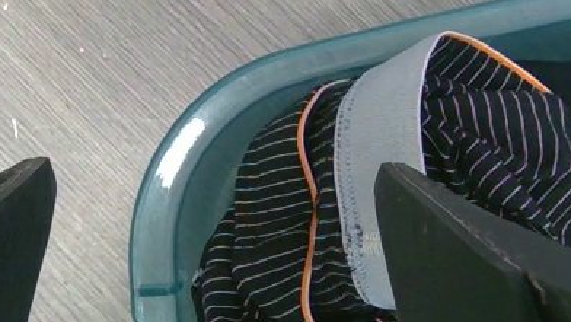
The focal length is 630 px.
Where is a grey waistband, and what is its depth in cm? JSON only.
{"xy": [377, 136], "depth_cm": 19.8}
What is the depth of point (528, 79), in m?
0.228
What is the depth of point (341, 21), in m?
0.317
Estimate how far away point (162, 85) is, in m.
0.314
